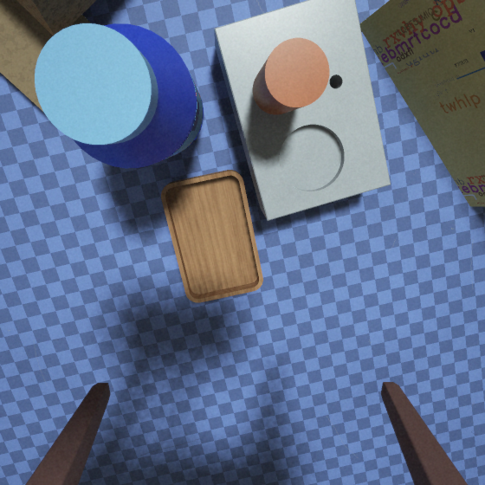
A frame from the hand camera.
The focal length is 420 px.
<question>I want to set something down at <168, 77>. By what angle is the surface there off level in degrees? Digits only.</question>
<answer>66</answer>
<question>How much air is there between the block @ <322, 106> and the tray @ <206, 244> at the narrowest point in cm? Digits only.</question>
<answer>0.6</answer>
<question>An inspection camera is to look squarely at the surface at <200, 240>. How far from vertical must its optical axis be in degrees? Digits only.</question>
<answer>0</answer>
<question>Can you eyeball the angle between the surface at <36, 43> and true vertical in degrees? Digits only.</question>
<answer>90</answer>
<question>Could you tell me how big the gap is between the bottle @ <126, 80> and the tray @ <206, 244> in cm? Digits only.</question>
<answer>1.5</answer>
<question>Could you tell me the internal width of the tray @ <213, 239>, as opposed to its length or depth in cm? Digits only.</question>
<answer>4.3</answer>
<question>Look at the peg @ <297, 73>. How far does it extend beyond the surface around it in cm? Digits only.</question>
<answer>5.4</answer>
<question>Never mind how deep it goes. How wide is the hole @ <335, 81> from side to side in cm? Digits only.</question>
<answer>0.6</answer>
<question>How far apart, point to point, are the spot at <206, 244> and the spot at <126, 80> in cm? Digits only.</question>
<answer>15.0</answer>
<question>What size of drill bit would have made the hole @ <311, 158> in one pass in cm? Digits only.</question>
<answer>3.3</answer>
